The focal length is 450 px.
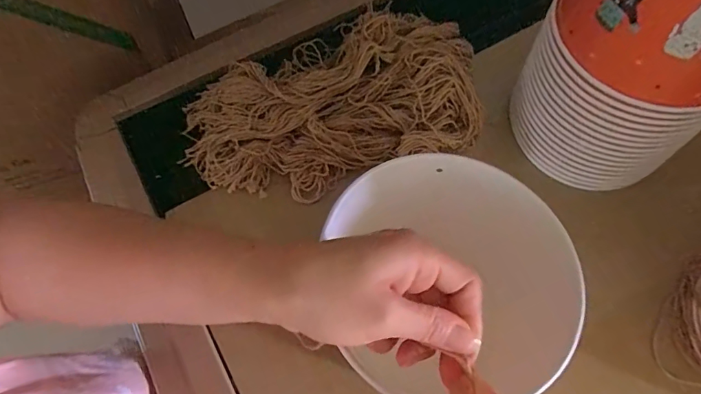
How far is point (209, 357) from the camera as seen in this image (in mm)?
385

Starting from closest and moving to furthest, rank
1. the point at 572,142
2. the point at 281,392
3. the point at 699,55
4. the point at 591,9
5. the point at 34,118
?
the point at 699,55 → the point at 591,9 → the point at 281,392 → the point at 572,142 → the point at 34,118

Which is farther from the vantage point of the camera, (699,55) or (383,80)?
(383,80)

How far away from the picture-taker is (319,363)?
1.239 ft

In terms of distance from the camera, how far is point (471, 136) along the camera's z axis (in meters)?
0.46

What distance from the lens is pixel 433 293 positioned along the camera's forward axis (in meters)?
0.24

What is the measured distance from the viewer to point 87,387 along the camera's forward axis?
31.5 cm

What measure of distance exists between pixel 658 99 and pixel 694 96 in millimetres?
23

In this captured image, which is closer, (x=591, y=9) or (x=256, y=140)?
(x=591, y=9)

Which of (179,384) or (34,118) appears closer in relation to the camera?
(179,384)

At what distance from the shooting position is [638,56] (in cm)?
31.8

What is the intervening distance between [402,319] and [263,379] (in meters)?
0.22

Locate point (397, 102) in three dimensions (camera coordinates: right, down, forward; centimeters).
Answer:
(4.7, -9.4, 44.7)

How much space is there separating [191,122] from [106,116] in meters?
0.10

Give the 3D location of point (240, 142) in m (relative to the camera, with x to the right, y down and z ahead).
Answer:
(-0.112, -0.055, 0.449)

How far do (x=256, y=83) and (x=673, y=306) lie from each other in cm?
43.9

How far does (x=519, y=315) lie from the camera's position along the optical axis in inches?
15.01

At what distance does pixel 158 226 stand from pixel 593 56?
334mm

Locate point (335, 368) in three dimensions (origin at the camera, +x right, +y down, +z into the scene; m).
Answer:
(-0.013, 0.145, 0.376)

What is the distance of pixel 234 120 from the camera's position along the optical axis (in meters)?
0.45

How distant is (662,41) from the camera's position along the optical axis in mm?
301

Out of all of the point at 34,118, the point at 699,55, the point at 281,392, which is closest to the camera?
the point at 699,55

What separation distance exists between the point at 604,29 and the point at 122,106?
1.563ft
